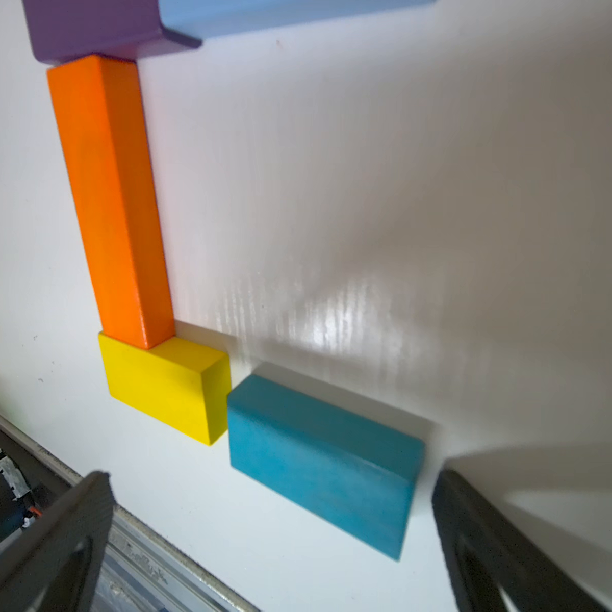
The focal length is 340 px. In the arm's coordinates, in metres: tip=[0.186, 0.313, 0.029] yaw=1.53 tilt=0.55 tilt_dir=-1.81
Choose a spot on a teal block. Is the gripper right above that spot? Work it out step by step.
Teal block: at (320, 460)
Spot straight below the gripper: (286, 470)
Offset right in the picture ≈ 0.010 m
Offset up in the picture ≈ 0.009 m
Picture right, in the arm's axes = (cos(yaw), sin(yaw)) = (cos(1.53), sin(1.53)) = (0.041, 0.999)
Picture up, in the arm's axes = (-sin(yaw), cos(yaw)) = (-0.999, 0.041)
Move = offset right × picture right + offset up × picture up = 0.010 × (0.041, 0.999) + 0.009 × (-0.999, 0.041) = (-0.009, 0.010) m
Target = tip + move = (0.186, 0.313) + (-0.009, 0.010) = (0.177, 0.323) m
Length of the move = √((-0.009)² + 0.010²) = 0.013 m
Lined up (within 0.02 m)? 0.013 < 0.02, so yes
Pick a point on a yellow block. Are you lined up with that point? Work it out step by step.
Yellow block: at (166, 386)
Spot straight below the gripper: (286, 470)
Offset right in the picture ≈ -0.052 m
Offset up in the picture ≈ 0.009 m
Picture right, in the arm's axes = (cos(yaw), sin(yaw)) = (cos(1.53), sin(1.53)) = (0.041, 0.999)
Picture up, in the arm's axes = (-sin(yaw), cos(yaw)) = (-0.999, 0.041)
Move = offset right × picture right + offset up × picture up = -0.052 × (0.041, 0.999) + 0.009 × (-0.999, 0.041) = (-0.011, -0.052) m
Target = tip + move = (0.186, 0.313) + (-0.011, -0.052) = (0.175, 0.261) m
Length of the move = √((-0.011)² + (-0.052)²) = 0.053 m
Lined up (within 0.02 m)? 0.053 ≥ 0.02, so no
